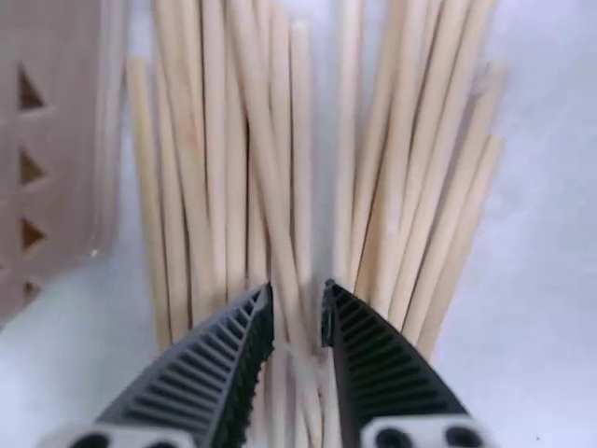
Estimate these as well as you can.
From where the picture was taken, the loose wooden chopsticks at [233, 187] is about 4.8 inches away.
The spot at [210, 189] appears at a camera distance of 4.8 inches.
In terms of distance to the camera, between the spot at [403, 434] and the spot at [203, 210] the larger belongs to the spot at [203, 210].
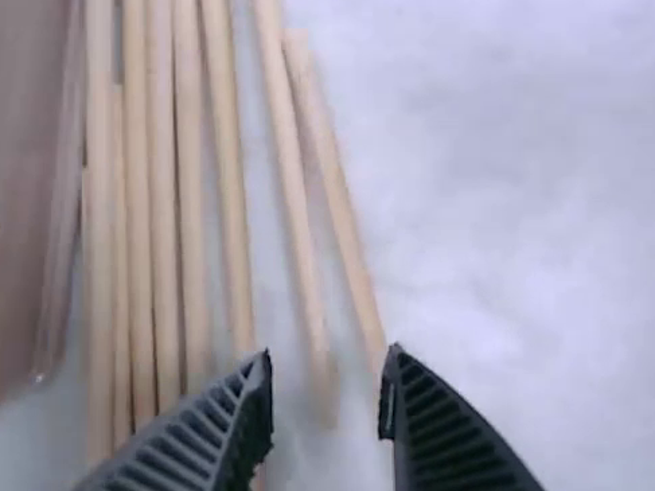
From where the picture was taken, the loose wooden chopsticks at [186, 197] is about 5.6 inches away.
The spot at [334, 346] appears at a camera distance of 5.9 inches.
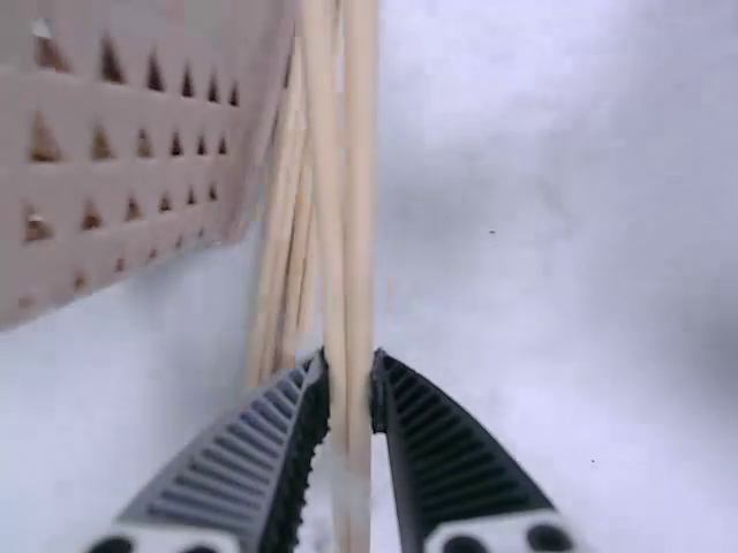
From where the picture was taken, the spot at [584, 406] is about 8.0 inches away.
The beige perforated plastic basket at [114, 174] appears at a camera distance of 4.4 inches.
